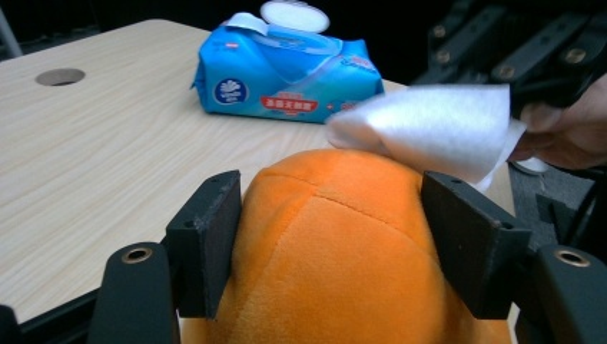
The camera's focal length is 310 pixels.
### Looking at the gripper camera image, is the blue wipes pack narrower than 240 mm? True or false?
True

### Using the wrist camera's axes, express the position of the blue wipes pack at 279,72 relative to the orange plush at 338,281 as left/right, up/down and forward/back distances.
Left: 31 mm, up: 125 mm, forward: 241 mm

